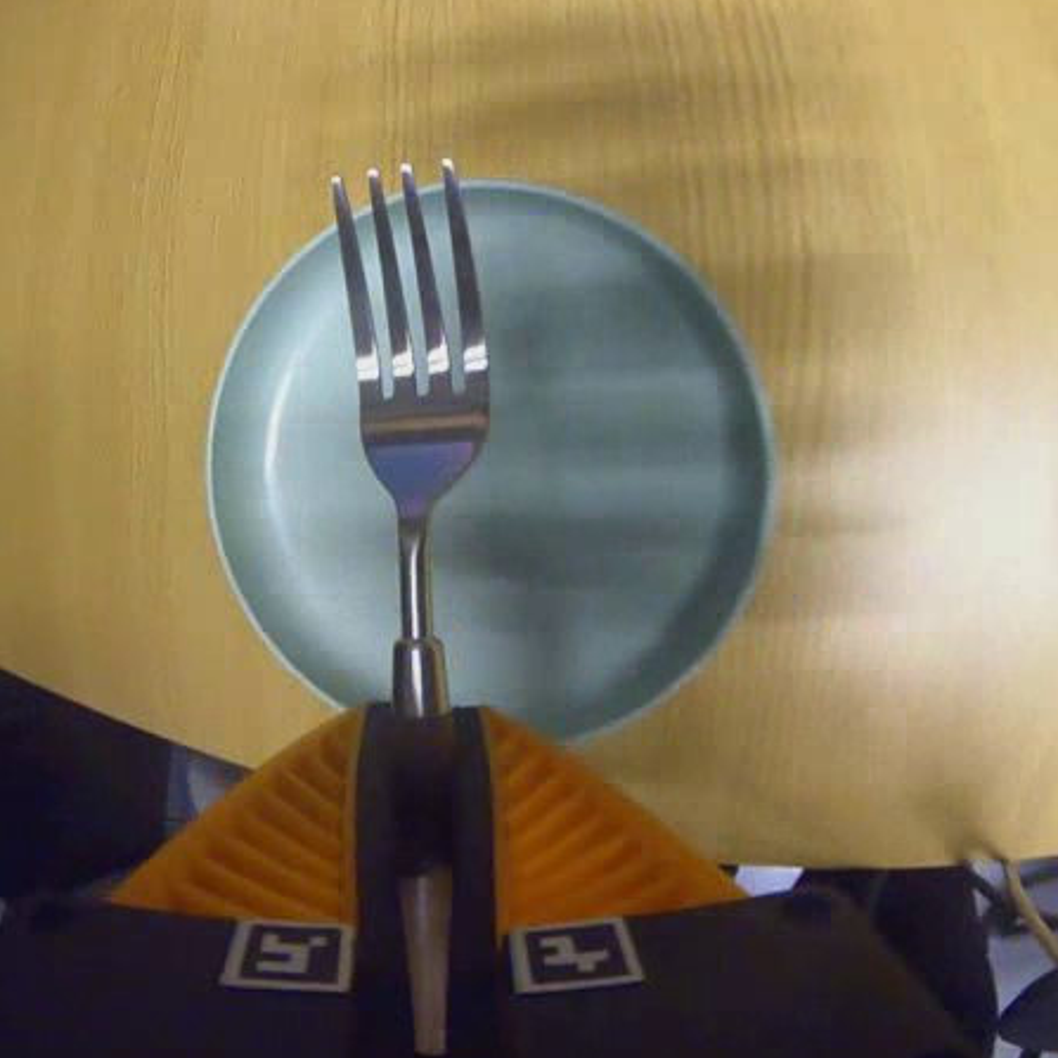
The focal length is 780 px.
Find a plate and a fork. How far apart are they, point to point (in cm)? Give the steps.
Plate: at (609, 507), depth: about 25.0 cm
Fork: at (398, 370), depth: about 15.4 cm
Difference across the image: about 7.9 cm
Depth difference = 25.0 - 15.4 = 9.6 cm
Distance = sqrt(difference across the image^2 + depth difference^2) = sqrt(7.9^2 + 9.6^2) = 12.4 cm
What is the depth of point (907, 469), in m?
0.211
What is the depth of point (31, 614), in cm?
39.6
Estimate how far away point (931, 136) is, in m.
0.208
